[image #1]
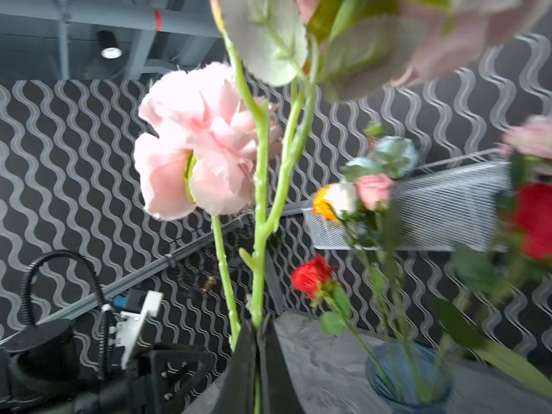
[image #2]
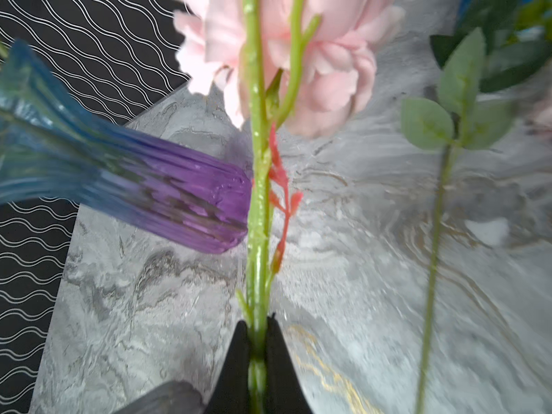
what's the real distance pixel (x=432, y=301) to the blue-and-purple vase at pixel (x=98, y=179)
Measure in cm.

25.9 centimetres

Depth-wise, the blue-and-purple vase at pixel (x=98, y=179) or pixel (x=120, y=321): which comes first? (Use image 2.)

the blue-and-purple vase at pixel (x=98, y=179)

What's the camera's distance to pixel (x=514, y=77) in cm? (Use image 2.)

18.0 centimetres

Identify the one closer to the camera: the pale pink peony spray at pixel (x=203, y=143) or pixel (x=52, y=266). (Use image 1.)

the pale pink peony spray at pixel (x=203, y=143)

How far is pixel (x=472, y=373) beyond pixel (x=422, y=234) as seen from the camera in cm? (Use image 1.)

9.1 centimetres

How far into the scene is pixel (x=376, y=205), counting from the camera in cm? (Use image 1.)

37.9 centimetres

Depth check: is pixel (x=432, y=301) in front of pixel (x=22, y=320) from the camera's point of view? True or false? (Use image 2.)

true

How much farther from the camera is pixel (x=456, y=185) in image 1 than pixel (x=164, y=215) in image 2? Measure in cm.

20.9 centimetres

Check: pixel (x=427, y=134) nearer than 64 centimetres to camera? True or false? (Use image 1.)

true

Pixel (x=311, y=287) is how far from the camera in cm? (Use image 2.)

22.9 centimetres

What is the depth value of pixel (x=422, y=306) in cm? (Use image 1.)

63.1 centimetres

